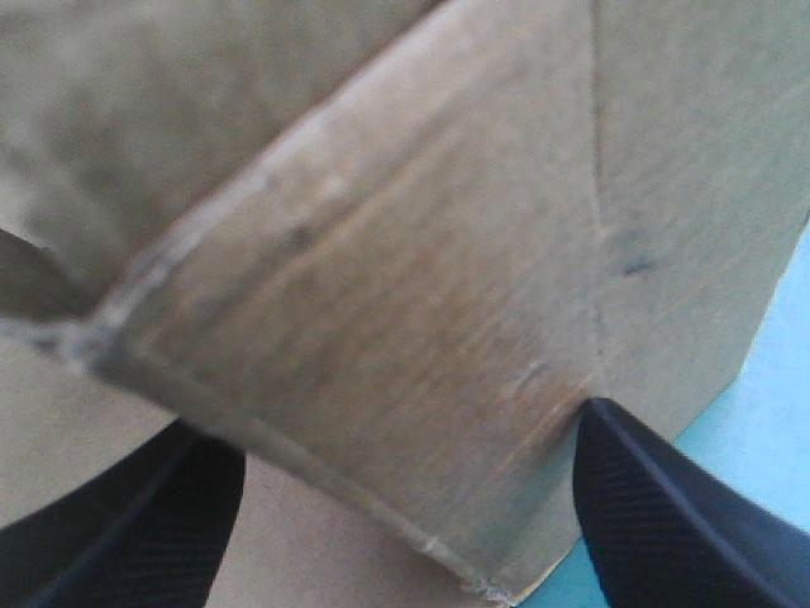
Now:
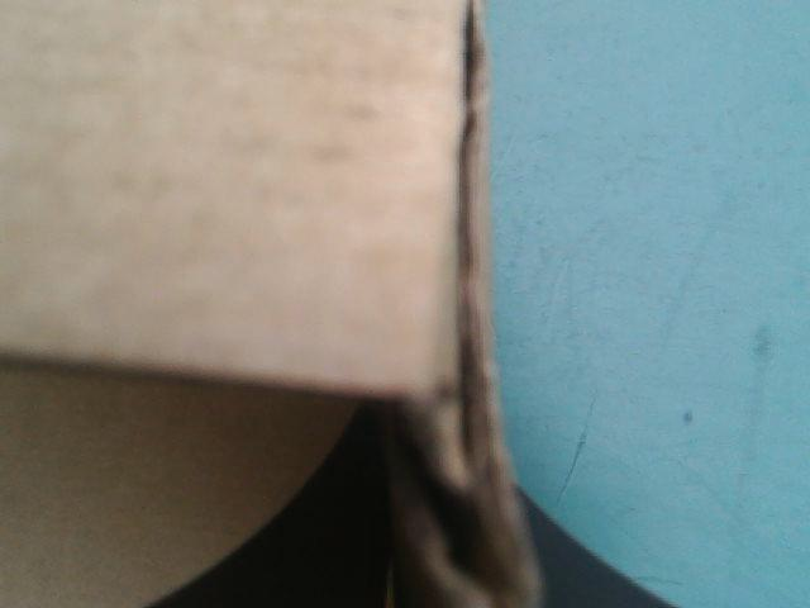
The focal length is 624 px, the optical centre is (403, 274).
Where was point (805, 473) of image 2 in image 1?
out of view
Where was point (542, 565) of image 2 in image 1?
on the gripper
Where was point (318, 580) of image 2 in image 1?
on the gripper
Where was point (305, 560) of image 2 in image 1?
on the gripper
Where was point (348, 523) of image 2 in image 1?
on the gripper
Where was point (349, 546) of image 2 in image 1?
on the gripper
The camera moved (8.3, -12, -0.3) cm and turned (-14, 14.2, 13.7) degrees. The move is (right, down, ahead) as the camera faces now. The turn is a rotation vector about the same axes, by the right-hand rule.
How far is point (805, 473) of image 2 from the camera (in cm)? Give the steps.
In image 1: out of view, so can't triangulate
Depth by eye ~ 20.9 cm
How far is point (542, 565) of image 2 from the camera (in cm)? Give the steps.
In image 1: it moves with the camera, so can't triangulate
Depth by eye ~ 6.9 cm
